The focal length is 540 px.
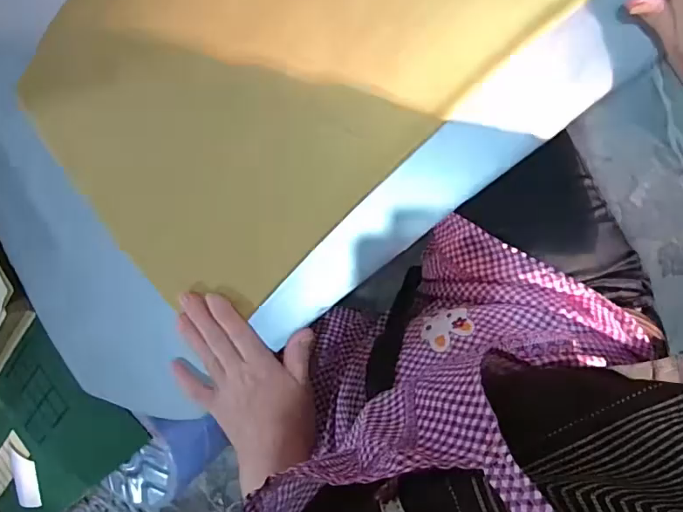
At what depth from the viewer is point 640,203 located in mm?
784

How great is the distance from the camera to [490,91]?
1.149 ft

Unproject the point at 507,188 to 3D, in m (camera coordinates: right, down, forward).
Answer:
(0.140, -0.059, 0.442)

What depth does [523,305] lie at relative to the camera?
0.41m

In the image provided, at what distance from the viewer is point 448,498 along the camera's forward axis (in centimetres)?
22.0

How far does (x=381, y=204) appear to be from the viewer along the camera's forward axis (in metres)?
0.39

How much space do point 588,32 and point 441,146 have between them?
134 mm

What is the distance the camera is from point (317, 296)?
422 millimetres

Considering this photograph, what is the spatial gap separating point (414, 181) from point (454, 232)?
114 mm

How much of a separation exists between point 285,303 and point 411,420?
0.17m

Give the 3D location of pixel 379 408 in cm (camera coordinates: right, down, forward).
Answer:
(2.2, 9.6, 32.9)

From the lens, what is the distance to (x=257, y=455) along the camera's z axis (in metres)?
0.39

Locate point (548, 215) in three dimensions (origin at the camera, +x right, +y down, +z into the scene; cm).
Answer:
(17.1, -3.5, 42.3)

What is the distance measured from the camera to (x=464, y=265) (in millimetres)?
456

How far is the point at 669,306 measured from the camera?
79.2 cm
